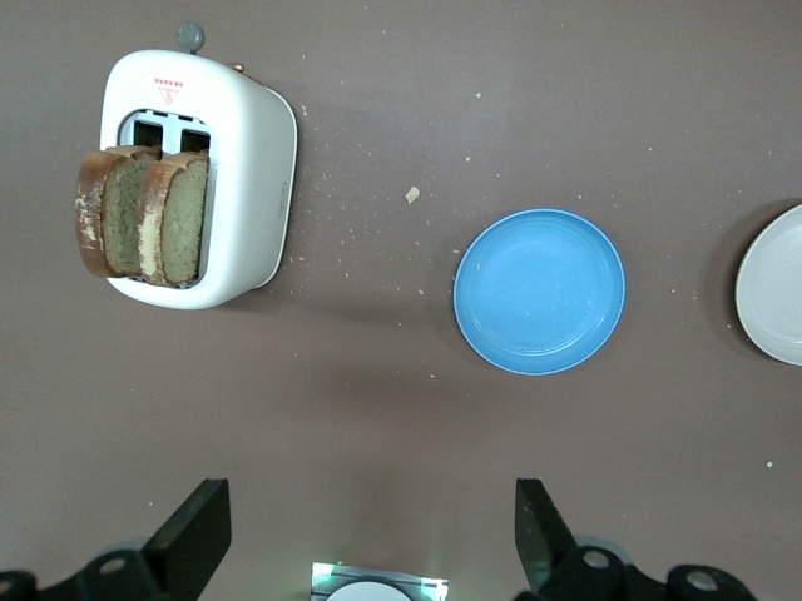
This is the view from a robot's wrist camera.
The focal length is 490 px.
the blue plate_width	19.9 centimeters.
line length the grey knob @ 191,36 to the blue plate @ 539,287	43.7 centimeters.
